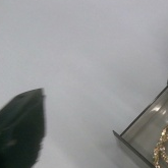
From the camera, how far is the spot at pixel (92, 159)? Roughly is fine. Around 18 centimetres.
From the camera, how far is the spot at pixel (69, 84)? Roughly is fine. Around 23 centimetres.
From the camera, how far is the spot at pixel (61, 28)? Roughly is fine. Around 28 centimetres.
From the camera, how far is the spot at pixel (48, 151)? Roughly is fine. Around 19 centimetres.
From the camera, how far is the spot at pixel (26, 87)? Roughly is fine. Around 24 centimetres.
From the camera, how far is the spot at pixel (0, 58)? Roughly is fine. Around 27 centimetres.
Say the depth of the spot at pixel (54, 159). Roughly is fine. Around 19 centimetres.
